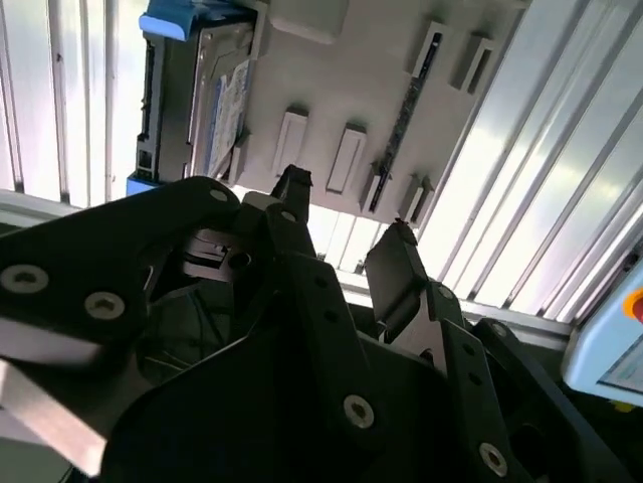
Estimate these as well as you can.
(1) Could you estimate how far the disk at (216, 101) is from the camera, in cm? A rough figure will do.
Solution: Roughly 20 cm.
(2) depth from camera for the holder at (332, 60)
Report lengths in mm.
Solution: Roughly 289 mm.
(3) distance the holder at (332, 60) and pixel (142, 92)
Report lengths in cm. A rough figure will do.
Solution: Roughly 15 cm.
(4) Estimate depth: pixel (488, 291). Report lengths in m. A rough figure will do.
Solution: Roughly 0.40 m.
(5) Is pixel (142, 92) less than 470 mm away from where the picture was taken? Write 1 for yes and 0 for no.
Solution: 1
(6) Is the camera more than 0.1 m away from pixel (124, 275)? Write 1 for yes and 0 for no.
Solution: 0
